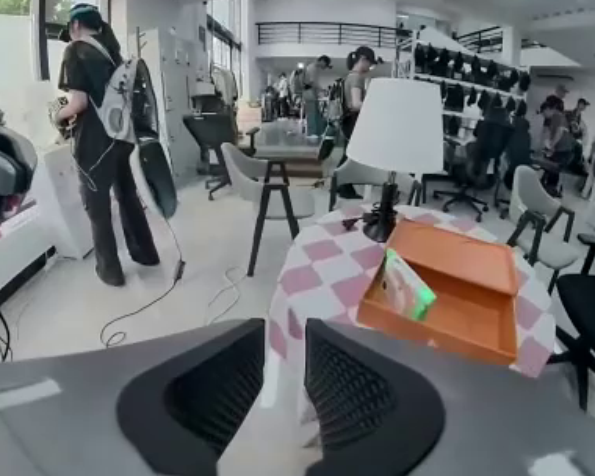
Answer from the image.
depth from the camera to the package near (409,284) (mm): 350
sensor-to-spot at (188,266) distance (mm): 1524
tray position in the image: (472,299)
